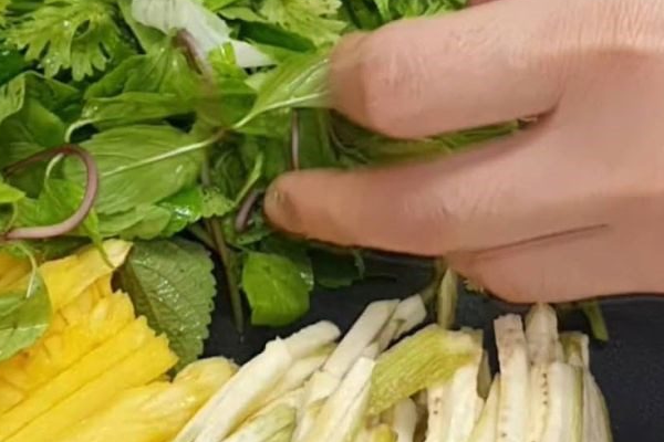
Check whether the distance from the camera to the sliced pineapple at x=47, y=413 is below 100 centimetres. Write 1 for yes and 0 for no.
1
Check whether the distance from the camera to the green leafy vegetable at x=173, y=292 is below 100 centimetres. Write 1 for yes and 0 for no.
1
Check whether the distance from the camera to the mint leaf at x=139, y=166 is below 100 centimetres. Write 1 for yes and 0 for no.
1
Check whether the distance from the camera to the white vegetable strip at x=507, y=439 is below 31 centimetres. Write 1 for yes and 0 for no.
0
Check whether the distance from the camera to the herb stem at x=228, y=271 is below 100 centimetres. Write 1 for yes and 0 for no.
1
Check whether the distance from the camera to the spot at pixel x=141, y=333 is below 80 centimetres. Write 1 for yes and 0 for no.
1
